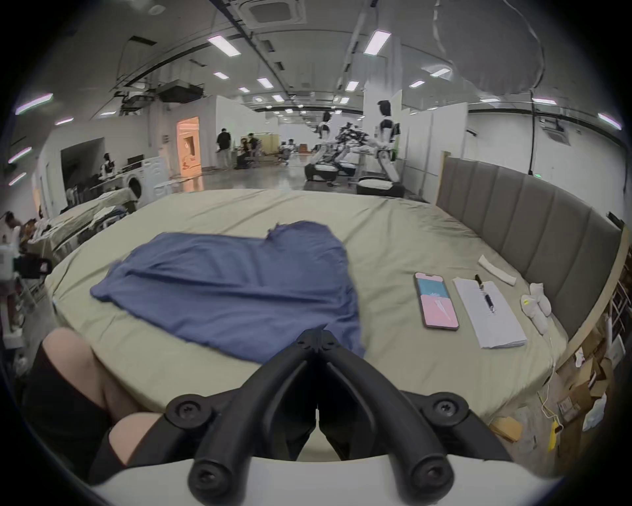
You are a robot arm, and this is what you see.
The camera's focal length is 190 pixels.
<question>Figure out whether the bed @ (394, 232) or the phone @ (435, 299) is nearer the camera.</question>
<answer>Pretty sure it's the phone.</answer>
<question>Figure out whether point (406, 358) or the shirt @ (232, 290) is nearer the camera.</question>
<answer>Pretty sure it's point (406, 358).</answer>
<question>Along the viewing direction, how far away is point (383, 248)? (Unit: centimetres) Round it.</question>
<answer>That's 53 cm.</answer>
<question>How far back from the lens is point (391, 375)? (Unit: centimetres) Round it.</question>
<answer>That's 21 cm.</answer>
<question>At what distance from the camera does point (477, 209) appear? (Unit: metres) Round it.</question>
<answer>I'd estimate 0.67 m.</answer>
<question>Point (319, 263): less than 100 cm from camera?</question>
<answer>yes</answer>
